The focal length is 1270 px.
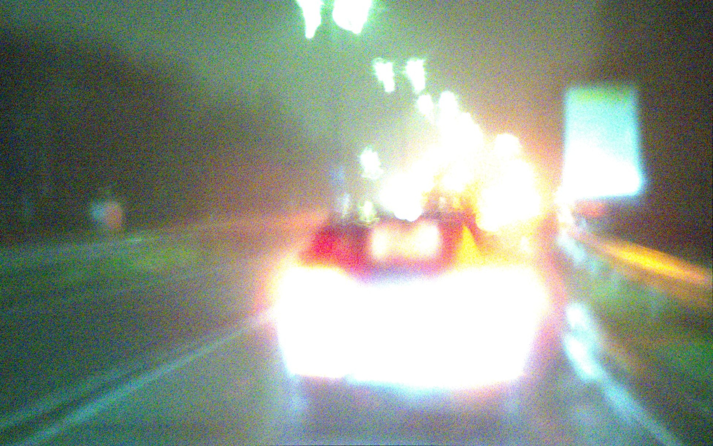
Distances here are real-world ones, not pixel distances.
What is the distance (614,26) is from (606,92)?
2.05 m

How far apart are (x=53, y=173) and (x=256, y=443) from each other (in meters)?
46.7

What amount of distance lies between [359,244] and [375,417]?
112 centimetres

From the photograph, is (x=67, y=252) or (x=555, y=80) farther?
(x=555, y=80)

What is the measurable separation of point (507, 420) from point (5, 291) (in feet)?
46.4

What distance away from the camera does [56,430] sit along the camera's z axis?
8.76 metres

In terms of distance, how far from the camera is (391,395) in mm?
7959

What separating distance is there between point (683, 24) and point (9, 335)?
94.9ft

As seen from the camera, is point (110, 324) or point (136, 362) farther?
point (110, 324)

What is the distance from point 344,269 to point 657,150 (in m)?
33.0

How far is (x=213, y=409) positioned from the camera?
9.57m

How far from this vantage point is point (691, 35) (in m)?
39.0

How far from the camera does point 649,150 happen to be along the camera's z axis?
39.6 m

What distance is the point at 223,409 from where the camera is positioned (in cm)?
965

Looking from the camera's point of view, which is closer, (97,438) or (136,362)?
(97,438)

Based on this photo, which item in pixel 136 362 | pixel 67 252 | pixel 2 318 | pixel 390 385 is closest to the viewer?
pixel 390 385

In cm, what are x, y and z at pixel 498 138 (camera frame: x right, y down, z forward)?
(459, -252, 4032)

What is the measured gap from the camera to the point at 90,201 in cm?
6311

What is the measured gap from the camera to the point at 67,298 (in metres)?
20.3

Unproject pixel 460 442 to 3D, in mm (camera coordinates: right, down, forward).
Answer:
(661, 1386, 7926)

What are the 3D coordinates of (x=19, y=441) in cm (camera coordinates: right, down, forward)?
(-222, 147, 845)

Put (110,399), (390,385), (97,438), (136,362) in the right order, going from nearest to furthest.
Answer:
(390,385) → (97,438) → (110,399) → (136,362)

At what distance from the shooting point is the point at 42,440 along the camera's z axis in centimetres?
832
